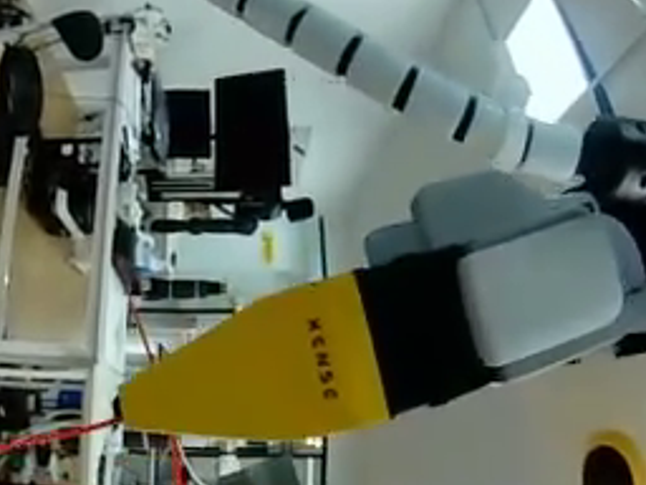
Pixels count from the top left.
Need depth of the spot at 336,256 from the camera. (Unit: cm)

614.0

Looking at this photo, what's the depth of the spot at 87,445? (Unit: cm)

148.2

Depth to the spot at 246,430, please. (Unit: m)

0.090

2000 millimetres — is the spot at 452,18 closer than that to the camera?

nope

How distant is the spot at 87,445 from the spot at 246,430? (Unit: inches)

66.2

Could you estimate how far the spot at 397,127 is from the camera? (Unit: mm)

4524

